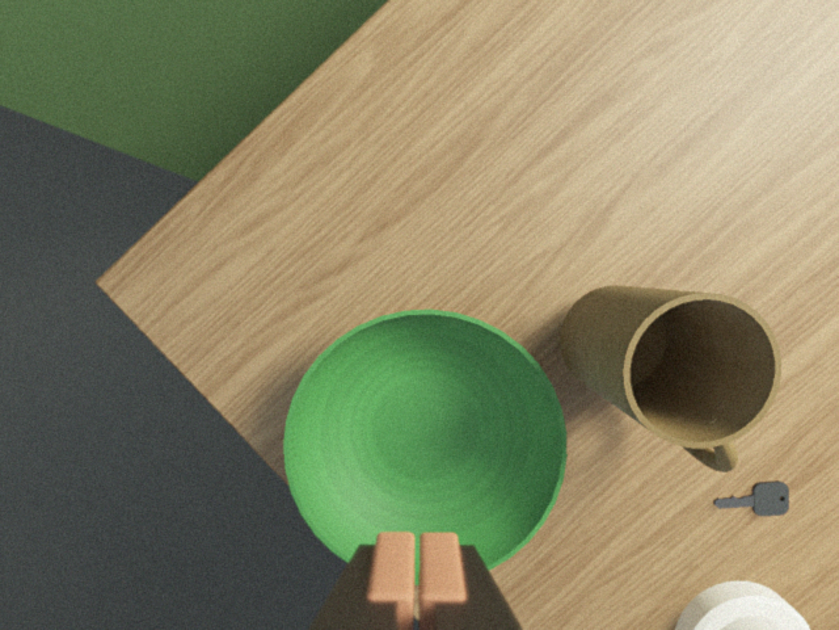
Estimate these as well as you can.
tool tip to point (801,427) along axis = 27 centimeters
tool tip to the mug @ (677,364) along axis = 24 centimeters
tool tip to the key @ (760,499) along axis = 26 centimeters
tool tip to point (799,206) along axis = 27 centimeters
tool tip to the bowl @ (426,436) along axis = 26 centimeters
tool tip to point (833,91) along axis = 27 centimeters
